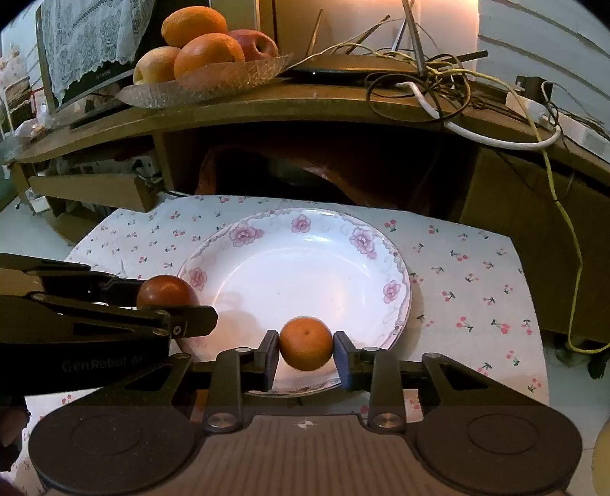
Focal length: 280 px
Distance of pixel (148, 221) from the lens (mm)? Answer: 349 millimetres
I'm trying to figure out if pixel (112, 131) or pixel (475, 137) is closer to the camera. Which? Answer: pixel (475, 137)
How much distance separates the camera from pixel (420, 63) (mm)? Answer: 310 millimetres
